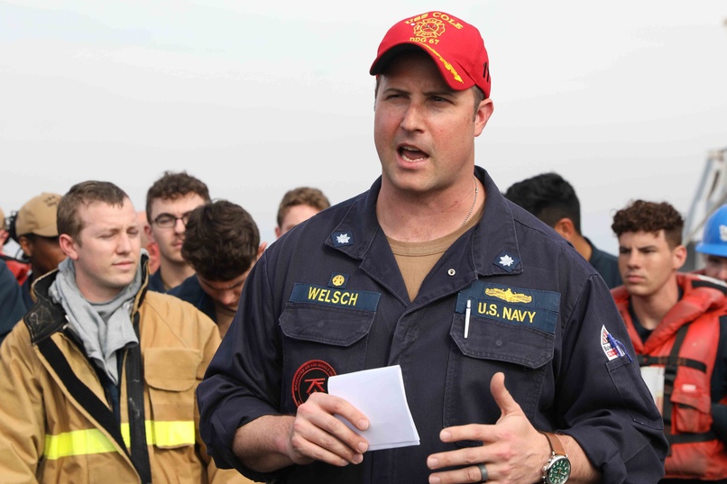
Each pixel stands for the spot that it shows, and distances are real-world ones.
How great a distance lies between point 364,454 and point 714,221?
17.1ft

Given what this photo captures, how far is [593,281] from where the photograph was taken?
8.63 ft

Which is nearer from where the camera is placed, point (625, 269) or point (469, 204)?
point (469, 204)

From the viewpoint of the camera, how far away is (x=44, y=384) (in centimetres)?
390

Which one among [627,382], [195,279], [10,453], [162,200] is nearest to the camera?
[627,382]

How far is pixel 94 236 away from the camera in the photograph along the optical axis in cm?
422

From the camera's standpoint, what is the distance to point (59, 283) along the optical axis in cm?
411

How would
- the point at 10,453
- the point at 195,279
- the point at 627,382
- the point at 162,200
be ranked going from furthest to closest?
the point at 162,200 → the point at 195,279 → the point at 10,453 → the point at 627,382

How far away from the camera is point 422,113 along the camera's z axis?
265 cm

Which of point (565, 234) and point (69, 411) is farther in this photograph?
point (565, 234)

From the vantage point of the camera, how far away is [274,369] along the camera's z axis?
9.17 ft

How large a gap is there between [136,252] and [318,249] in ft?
5.70

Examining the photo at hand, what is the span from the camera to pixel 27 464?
3818 millimetres

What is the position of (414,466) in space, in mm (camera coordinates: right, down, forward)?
(135, 598, 2488)

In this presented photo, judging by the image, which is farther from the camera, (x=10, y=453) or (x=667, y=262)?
(x=667, y=262)

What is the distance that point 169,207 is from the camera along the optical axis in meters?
6.31

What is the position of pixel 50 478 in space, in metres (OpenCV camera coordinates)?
(-1.31, 0.99, 3.85)

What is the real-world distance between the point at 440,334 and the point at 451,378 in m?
0.12

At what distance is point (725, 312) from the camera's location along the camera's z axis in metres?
5.11

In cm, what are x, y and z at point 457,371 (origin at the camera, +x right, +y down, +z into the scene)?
(25, 35, 249)

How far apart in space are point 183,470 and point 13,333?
3.16ft

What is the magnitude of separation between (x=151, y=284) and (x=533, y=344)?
410cm

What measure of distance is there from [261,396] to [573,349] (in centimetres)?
92
